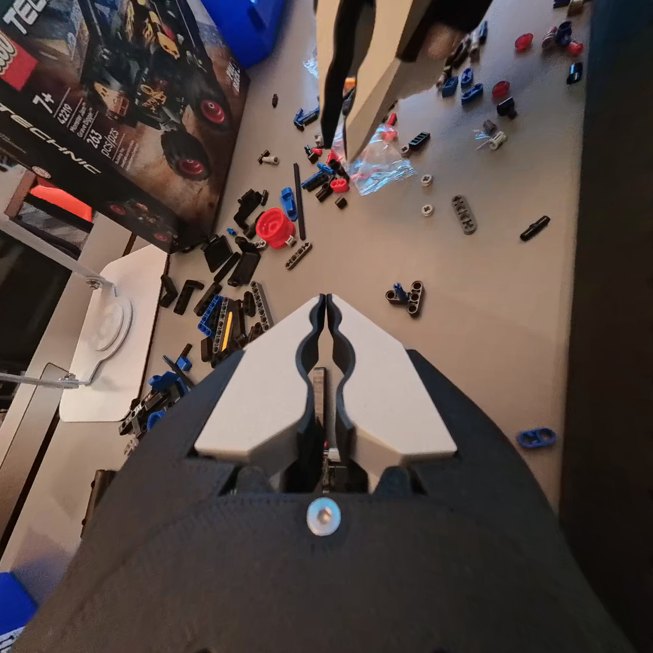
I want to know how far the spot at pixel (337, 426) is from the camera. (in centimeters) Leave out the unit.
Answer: 7.6
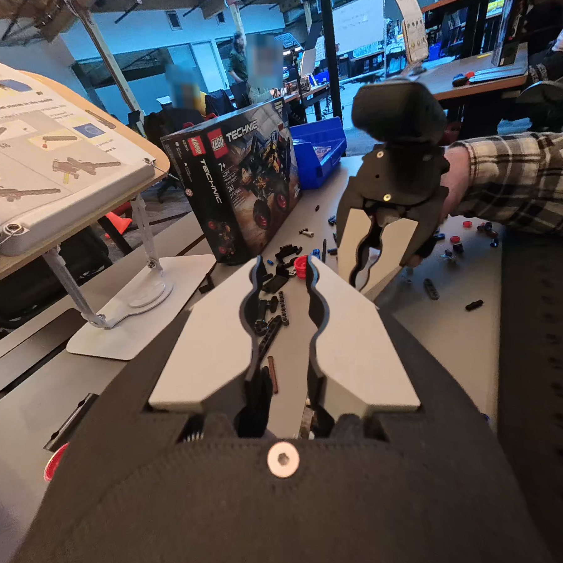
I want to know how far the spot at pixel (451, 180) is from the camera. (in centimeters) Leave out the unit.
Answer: 24.1
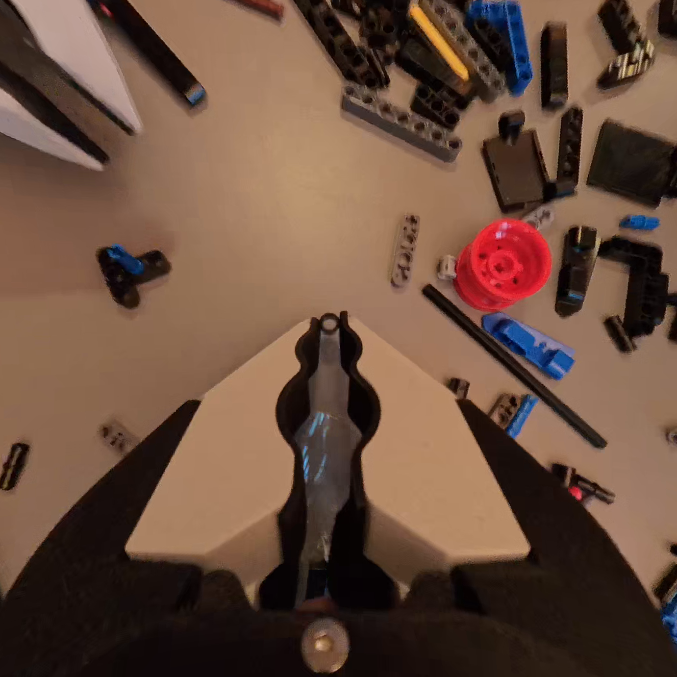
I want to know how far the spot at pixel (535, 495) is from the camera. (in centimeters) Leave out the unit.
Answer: 7.2
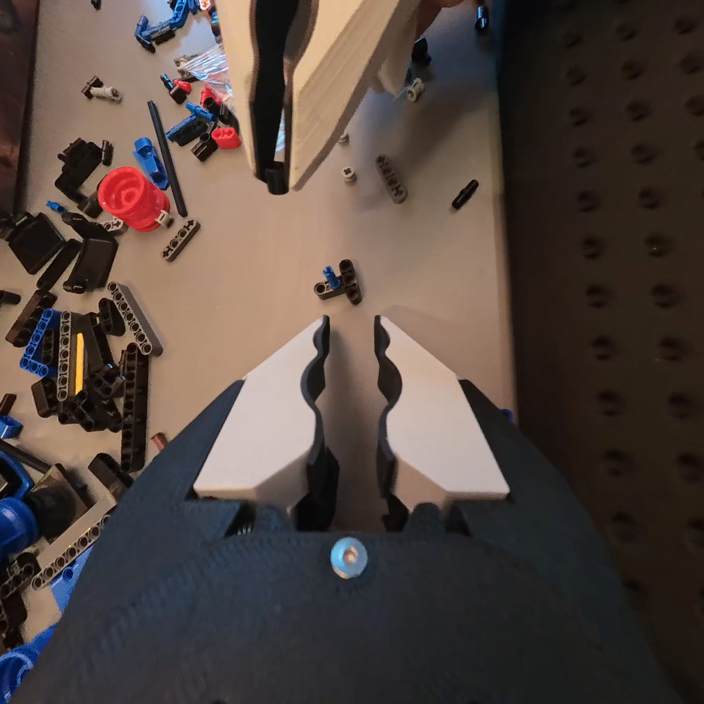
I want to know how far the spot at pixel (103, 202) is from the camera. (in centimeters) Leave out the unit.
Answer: 17.4
